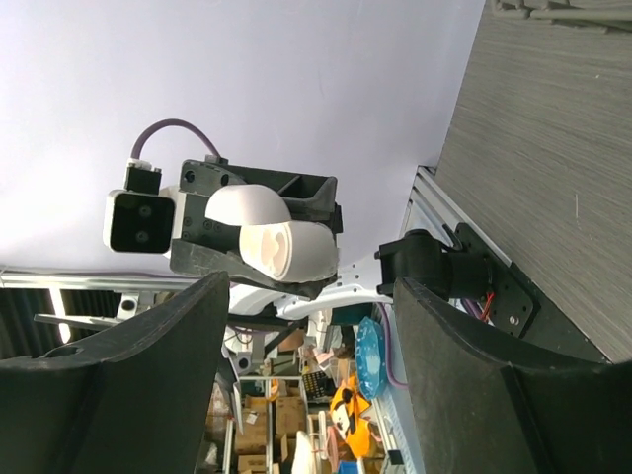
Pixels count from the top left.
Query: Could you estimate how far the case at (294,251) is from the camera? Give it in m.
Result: 0.14 m
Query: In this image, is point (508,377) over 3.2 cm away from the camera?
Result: yes
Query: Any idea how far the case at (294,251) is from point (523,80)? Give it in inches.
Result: 18 in
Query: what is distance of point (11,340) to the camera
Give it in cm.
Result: 259 cm
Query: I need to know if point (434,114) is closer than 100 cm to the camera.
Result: yes
